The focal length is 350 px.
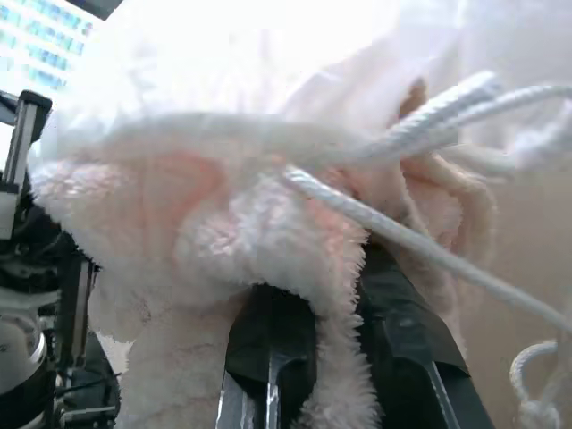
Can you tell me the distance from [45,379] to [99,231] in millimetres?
255

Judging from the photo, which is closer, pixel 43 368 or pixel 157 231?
pixel 157 231

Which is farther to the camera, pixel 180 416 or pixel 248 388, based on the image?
pixel 180 416

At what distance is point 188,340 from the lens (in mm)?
82

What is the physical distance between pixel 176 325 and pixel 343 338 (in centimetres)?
4.3

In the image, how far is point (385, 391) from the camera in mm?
56

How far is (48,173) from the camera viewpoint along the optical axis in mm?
78

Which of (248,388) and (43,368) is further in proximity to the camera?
(43,368)

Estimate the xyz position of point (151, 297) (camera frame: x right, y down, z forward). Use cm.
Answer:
(-3.2, 2.0, 8.6)

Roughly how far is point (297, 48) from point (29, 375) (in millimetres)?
288

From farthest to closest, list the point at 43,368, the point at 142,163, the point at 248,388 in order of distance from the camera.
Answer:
the point at 43,368 → the point at 142,163 → the point at 248,388

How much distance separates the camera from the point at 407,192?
2.85 inches

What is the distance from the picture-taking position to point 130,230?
0.075 meters

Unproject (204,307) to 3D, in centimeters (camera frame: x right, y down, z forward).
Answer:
(-1.7, 2.1, 7.9)

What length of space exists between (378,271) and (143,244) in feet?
0.161

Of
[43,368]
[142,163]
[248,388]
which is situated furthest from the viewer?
[43,368]

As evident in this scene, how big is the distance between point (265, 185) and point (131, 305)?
71 millimetres

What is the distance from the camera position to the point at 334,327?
0.197ft

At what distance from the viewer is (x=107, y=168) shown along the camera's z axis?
7.4 cm

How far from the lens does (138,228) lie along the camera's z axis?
75 millimetres

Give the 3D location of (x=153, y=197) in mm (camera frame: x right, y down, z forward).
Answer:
(-27, -4, 74)

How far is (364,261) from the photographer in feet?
0.215
